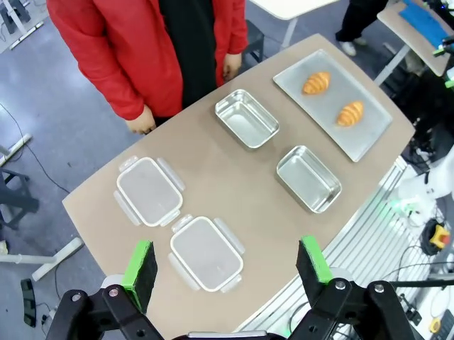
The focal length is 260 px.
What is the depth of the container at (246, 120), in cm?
80.2
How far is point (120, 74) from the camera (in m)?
0.585
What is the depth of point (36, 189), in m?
1.510
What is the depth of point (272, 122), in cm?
76.2
